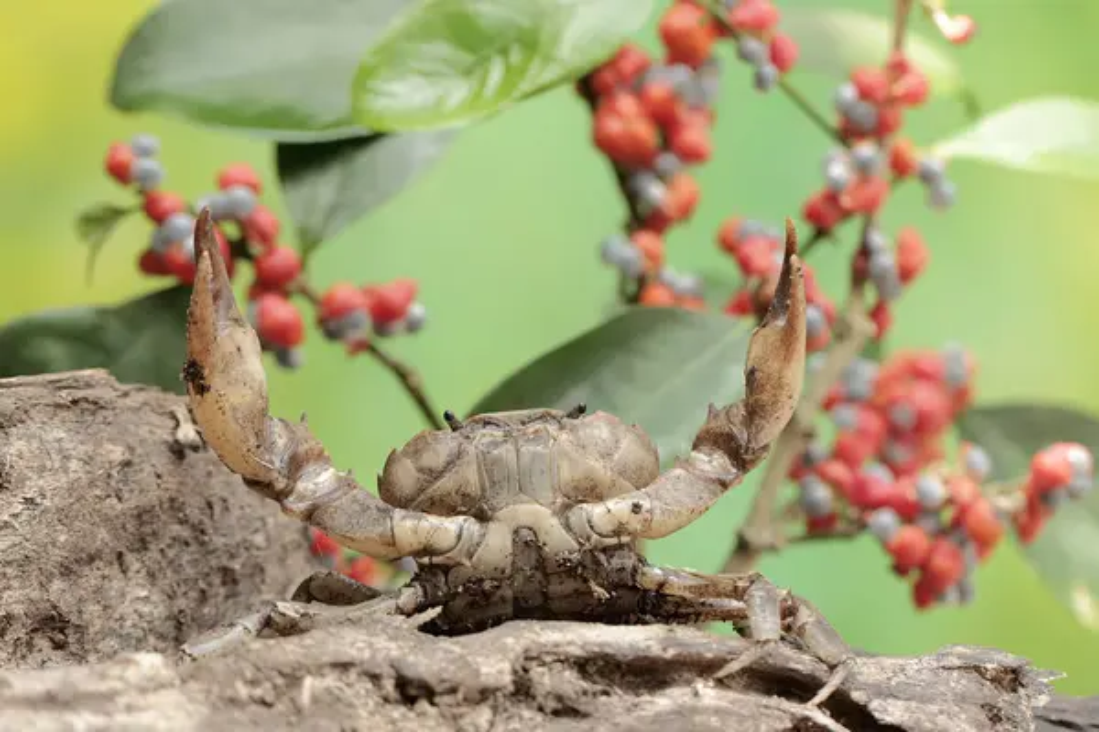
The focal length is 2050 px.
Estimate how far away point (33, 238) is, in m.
0.451
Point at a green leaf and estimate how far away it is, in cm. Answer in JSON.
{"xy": [640, 374], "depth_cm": 32.6}
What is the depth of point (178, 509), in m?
0.290
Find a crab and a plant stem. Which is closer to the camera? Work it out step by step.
Crab: pixel (513, 491), depth ≈ 24.8 cm
Plant stem: pixel (799, 438), depth ≈ 34.4 cm
Comparison: 24.8 < 34.4
Closer: crab
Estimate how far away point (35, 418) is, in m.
0.273
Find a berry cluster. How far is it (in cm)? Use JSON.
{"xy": [262, 253], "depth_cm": 33.0}
